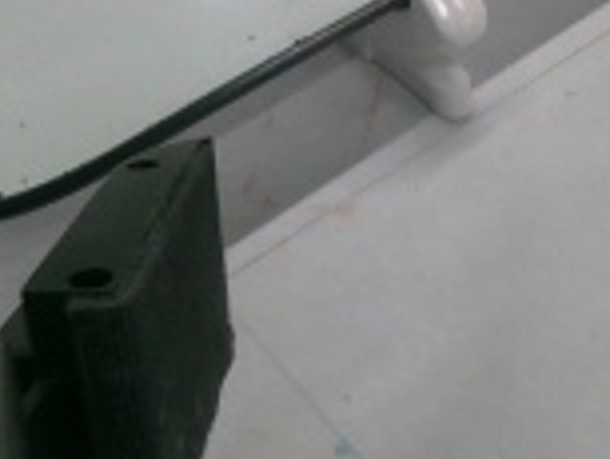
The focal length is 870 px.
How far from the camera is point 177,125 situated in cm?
16.0

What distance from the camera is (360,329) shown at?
166 millimetres

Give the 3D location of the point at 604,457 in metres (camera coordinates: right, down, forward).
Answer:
(0.054, 0.041, 0.147)

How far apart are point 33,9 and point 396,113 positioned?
0.081m

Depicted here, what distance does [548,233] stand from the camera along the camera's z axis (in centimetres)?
17.7

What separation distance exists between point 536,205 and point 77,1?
0.318ft

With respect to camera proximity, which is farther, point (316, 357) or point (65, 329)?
point (316, 357)

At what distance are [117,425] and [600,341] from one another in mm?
108

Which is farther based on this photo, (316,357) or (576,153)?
(576,153)

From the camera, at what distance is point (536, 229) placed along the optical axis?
17.8 centimetres

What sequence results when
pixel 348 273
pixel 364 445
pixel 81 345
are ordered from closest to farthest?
pixel 81 345
pixel 364 445
pixel 348 273

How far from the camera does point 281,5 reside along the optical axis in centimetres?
16.7

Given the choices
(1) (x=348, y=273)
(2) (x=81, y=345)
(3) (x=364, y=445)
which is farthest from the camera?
(1) (x=348, y=273)

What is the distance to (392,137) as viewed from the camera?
0.195 metres

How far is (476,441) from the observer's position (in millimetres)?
151

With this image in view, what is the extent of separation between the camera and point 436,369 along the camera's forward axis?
16.0cm

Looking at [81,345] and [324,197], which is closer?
[81,345]

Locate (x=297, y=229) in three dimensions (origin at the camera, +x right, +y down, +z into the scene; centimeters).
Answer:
(-0.1, 0.0, 18.1)

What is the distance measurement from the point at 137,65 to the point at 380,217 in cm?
5.7

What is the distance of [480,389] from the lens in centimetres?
15.7

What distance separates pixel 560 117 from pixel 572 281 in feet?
0.148

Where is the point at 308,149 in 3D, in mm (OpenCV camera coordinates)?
(2, -17, 194)
